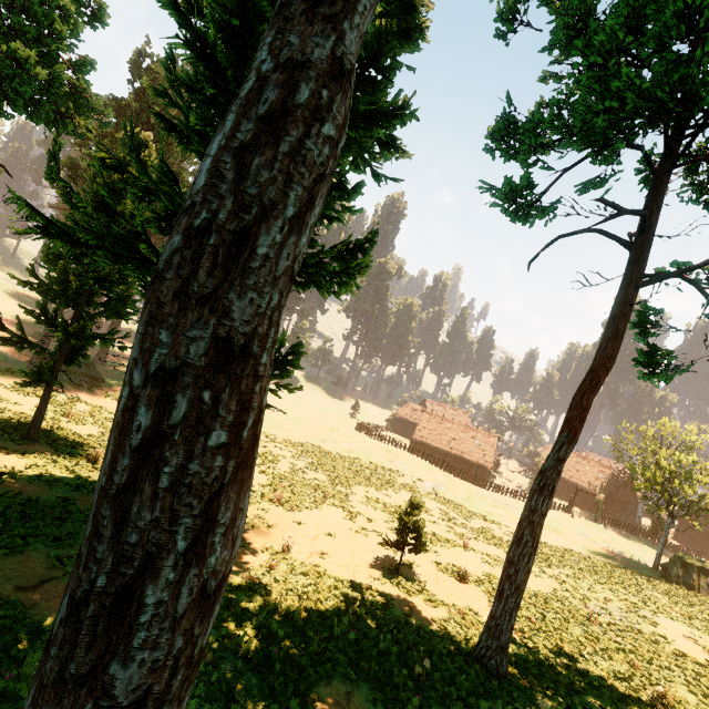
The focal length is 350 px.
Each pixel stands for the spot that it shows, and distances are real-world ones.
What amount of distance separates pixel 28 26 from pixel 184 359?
15.0 metres

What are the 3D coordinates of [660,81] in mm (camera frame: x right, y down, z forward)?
(8222, -7330, 9516)

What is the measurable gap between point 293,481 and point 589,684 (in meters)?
18.6

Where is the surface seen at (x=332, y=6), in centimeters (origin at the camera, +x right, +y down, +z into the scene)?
(-18, -289, 294)

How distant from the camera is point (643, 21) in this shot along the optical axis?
31.3 ft

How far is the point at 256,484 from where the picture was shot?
2312 centimetres

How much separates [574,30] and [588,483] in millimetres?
63348

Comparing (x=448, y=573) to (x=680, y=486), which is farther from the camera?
(x=680, y=486)

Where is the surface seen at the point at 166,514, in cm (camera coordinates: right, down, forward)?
(-122, 104, 230)

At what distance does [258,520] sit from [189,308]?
18.5 meters

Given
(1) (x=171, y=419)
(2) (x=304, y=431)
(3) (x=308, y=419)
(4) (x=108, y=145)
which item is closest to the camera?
(1) (x=171, y=419)

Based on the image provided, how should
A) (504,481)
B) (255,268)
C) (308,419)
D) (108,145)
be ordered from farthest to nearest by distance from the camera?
1. (504,481)
2. (308,419)
3. (108,145)
4. (255,268)

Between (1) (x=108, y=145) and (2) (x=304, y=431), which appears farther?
(2) (x=304, y=431)

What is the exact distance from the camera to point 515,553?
11141 millimetres

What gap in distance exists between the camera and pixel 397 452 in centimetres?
4269

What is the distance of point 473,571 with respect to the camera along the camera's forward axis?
2002 cm

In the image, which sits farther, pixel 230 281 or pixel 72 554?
pixel 72 554

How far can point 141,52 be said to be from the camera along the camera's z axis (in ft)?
101

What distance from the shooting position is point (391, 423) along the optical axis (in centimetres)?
7088

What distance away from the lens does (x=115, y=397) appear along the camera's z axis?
3152 cm

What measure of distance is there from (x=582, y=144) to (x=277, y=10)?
9224 millimetres

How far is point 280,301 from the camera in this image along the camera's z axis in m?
2.85

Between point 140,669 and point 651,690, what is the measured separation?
16.4m
